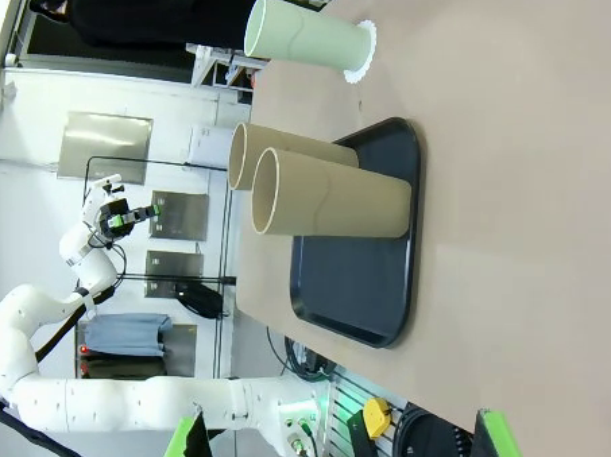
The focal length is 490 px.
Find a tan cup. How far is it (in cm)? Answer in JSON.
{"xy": [304, 196], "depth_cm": 44.6}
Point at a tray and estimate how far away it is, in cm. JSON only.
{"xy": [351, 283], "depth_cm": 63.5}
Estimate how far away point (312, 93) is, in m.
0.801
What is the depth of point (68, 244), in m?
1.097
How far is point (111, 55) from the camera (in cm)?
386.1
